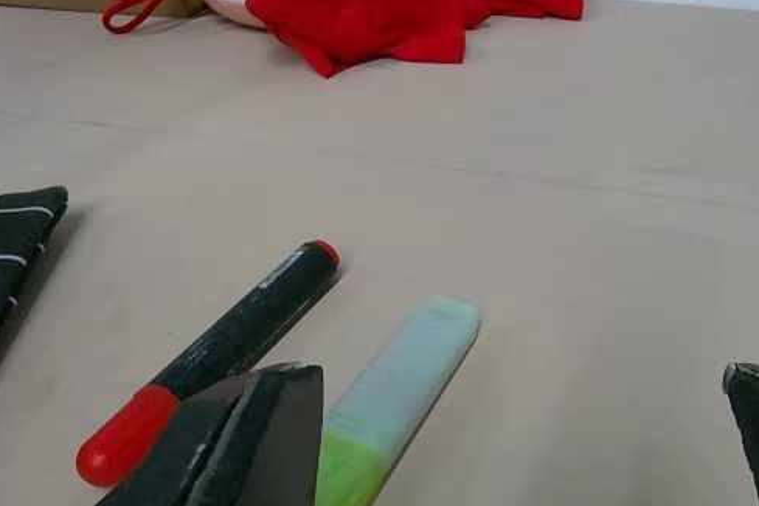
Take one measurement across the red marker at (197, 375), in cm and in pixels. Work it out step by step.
Physical size ≈ 11.9 cm
Endpoints: (84, 477), (335, 252)
Size in the image = √((335 − 84)² + (477 − 252)²) = 337 px
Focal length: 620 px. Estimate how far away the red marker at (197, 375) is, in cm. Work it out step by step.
Depth = focal length × physical size / size in the image = 620 × 11.9 / 337 = 21.9 cm
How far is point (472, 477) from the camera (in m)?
0.182
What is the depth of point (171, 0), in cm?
54.9
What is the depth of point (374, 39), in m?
0.477
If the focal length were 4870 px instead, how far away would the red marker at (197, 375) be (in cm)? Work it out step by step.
Depth = focal length × physical size / size in the image = 4870 × 11.9 / 337 = 172.0 cm
